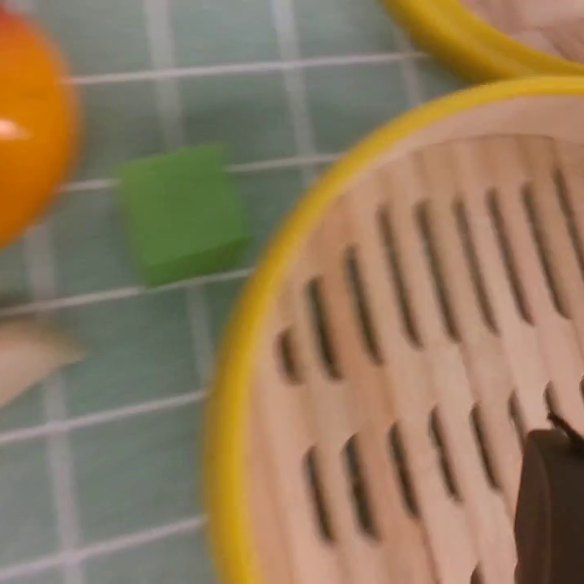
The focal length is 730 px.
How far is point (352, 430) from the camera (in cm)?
23.1
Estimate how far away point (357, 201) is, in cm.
25.0
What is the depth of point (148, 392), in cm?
25.0
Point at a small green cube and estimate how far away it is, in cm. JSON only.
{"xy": [183, 212], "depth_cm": 23.4}
